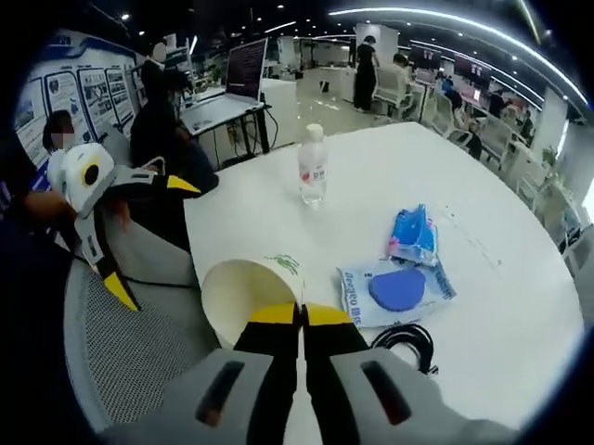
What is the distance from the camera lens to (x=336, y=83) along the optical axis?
13.457 ft

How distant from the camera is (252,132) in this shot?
7.555 ft

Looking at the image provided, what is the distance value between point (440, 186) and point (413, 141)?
0.320m

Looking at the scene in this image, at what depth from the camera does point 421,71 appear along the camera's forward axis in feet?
6.903

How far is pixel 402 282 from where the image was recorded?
29.3cm

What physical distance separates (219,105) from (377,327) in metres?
0.877

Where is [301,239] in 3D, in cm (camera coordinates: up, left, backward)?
(-4.1, -0.2, -38.0)

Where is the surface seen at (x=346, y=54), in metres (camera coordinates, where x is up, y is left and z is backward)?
(4.514, -1.275, -3.855)

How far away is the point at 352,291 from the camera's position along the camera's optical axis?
0.935 feet

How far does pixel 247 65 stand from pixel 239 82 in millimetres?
88

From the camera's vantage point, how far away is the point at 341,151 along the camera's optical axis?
2.008 ft

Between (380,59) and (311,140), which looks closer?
(311,140)

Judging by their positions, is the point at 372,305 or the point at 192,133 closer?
the point at 372,305

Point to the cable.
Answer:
(409, 342)

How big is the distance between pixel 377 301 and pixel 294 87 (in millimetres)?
2085

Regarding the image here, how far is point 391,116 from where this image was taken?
2.576 m

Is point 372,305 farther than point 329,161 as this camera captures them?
No

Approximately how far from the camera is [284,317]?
100 millimetres
